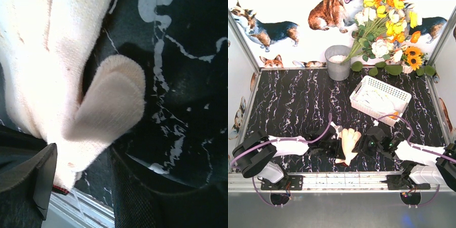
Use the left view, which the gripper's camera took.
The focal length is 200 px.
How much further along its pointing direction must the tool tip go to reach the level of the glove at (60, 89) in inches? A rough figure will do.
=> 1
